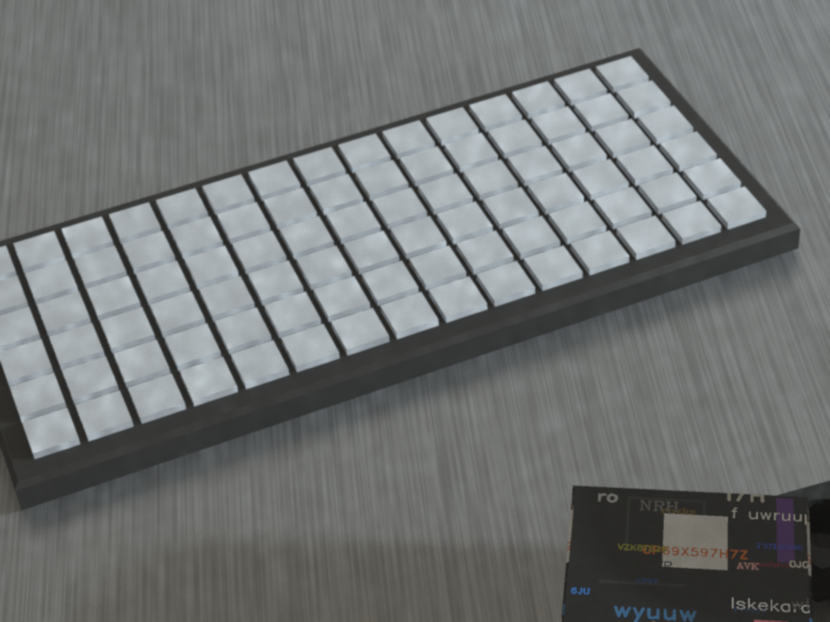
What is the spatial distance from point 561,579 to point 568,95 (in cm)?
23.6

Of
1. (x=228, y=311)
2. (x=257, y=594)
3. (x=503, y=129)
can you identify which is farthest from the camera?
(x=503, y=129)

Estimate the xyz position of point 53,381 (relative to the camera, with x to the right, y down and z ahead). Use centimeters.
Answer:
(-12.7, 2.5, 65.7)

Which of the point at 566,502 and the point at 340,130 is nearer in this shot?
the point at 566,502

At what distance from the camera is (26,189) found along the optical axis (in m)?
0.765

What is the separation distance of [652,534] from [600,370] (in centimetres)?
14.5

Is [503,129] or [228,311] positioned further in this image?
[503,129]

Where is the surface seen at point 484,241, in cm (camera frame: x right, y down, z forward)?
(2.6, -2.6, 69.6)

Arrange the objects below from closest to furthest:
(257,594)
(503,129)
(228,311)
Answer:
(257,594), (228,311), (503,129)

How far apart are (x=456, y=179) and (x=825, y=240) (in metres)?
0.143

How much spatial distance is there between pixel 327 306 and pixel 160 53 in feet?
0.680

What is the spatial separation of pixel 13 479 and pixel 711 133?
11.93 inches

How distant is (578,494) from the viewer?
54.0 centimetres

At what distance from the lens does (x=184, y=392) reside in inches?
25.71

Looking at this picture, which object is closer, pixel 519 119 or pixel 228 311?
pixel 228 311

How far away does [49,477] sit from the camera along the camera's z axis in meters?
0.630

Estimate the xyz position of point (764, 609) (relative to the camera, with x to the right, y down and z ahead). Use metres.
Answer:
(0.095, 0.081, 0.506)

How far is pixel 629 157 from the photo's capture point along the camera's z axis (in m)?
0.726

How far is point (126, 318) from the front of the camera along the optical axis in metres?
0.678

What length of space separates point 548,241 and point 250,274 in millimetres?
111

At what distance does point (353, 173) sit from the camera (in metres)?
0.735

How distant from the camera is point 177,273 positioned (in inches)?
27.35

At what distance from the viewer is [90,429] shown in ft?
2.096
